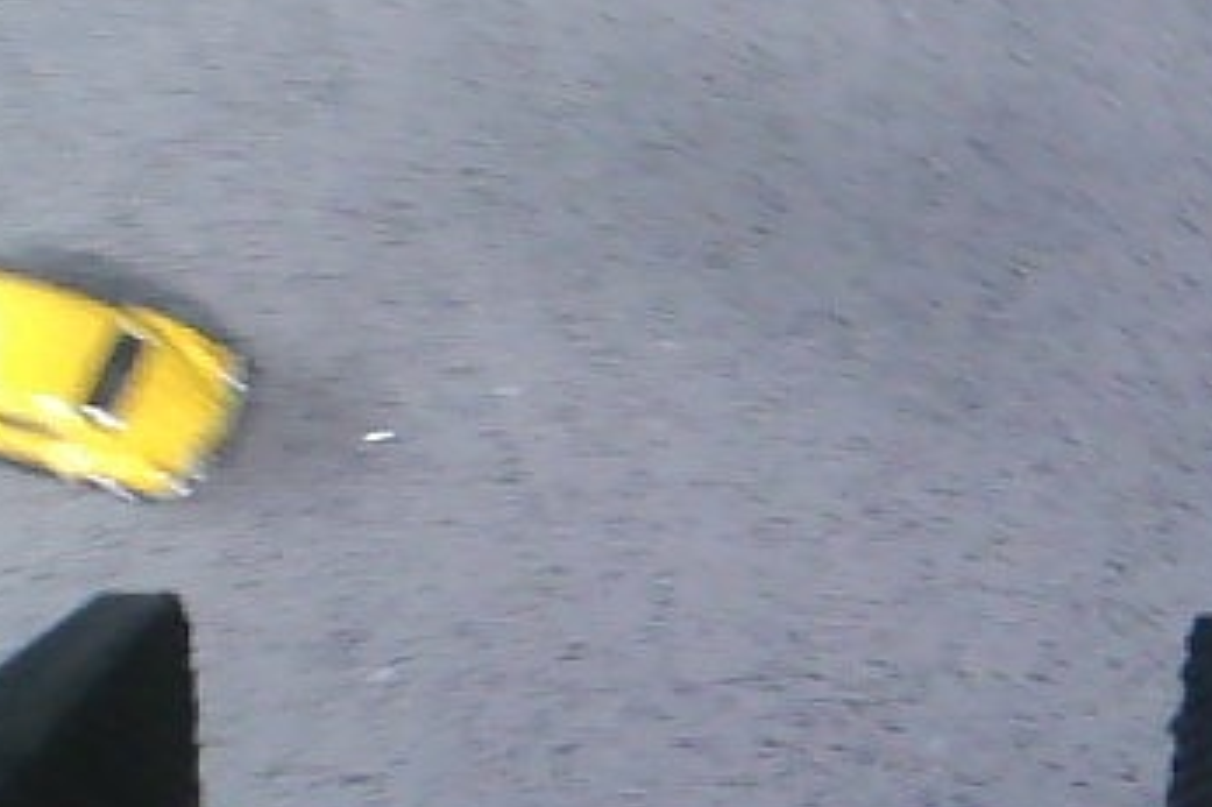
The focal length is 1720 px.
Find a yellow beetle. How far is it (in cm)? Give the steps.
Position in the image: (40, 372)
Endpoints: (9, 455), (53, 283)
Apparent size = √((53 - 9)² + (455 - 283)²) = 178 px
True size ≈ 4.2 cm
Distance from the camera = focal length · true size / apparent size = 1720 · 4.2 / 178 = 40.6 cm
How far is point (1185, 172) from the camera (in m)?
0.463
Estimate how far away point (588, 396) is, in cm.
45.2
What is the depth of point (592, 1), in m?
0.504
